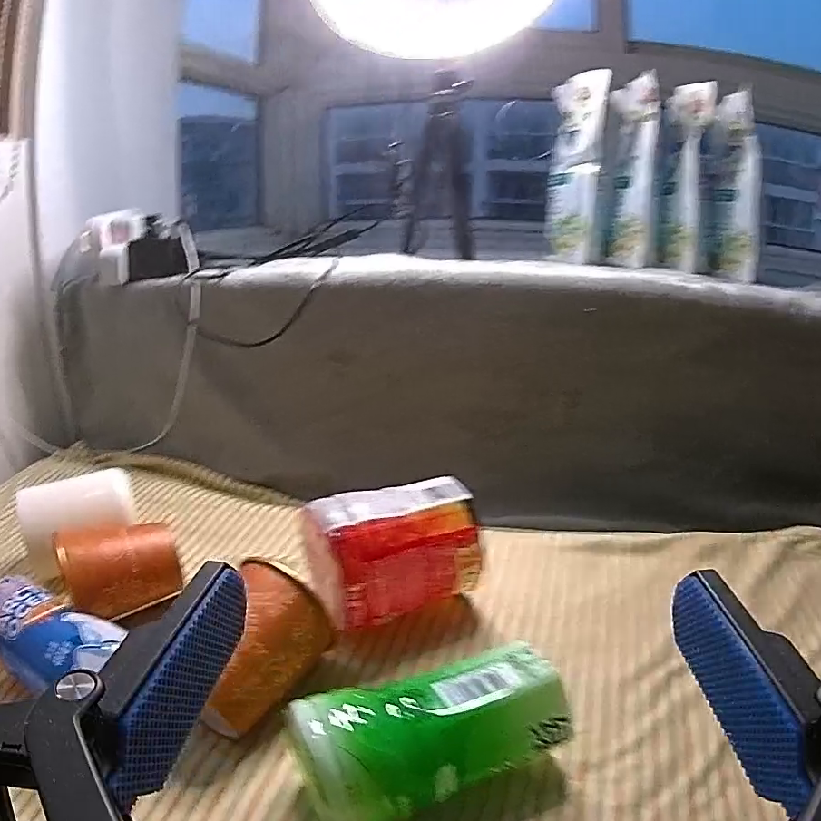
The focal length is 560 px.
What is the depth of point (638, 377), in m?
0.439
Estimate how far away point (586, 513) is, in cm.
48.0
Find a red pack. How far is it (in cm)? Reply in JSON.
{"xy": [398, 552], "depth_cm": 30.5}
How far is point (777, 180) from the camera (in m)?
1.020
